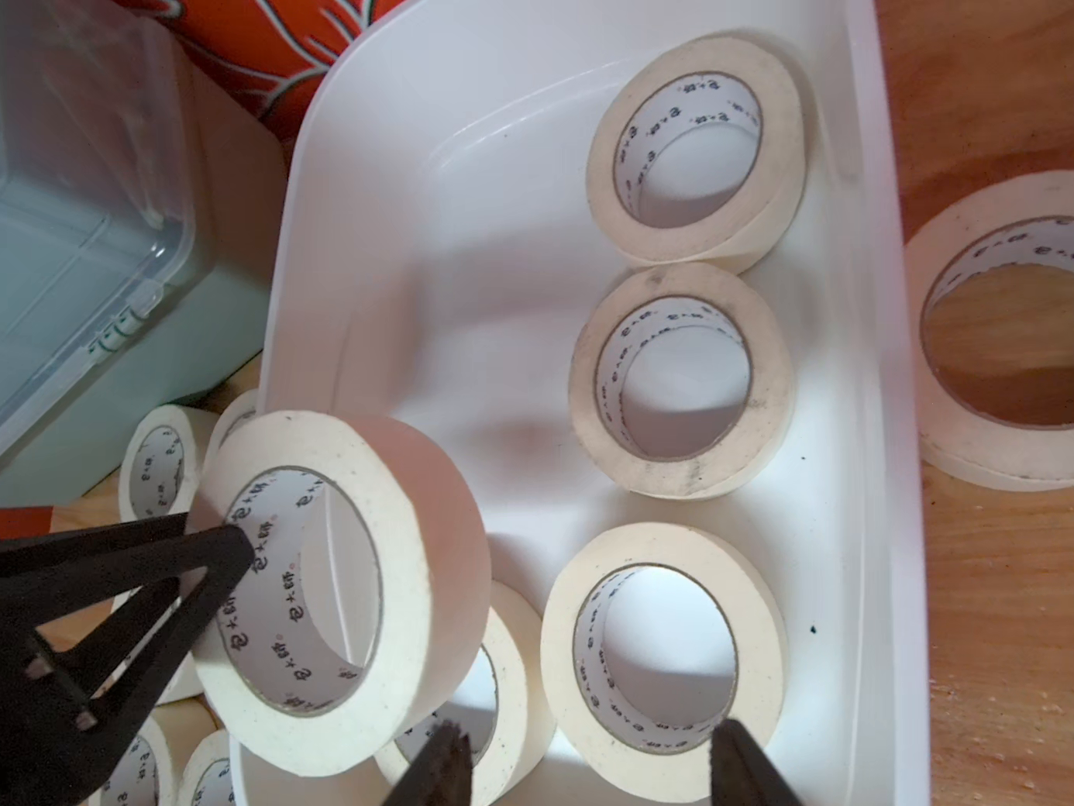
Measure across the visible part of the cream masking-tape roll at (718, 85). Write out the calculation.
True size: about 11.7 cm
Edge pixels: (592, 144), (805, 160)
Apparent size = sqrt((805 - 592)^2 + (160 - 144)^2) = 214 px
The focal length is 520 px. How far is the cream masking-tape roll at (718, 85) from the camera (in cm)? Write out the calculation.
Depth = focal length * true size / apparent size = 520 * 11.7 / 214 = 28.4 cm
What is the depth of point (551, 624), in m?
0.265
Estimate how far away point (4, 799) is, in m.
0.143
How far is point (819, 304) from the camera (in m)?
0.266
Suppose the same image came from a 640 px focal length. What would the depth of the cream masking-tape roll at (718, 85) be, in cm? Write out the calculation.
Depth = focal length * true size / apparent size = 640 * 11.7 / 214 = 35.0 cm
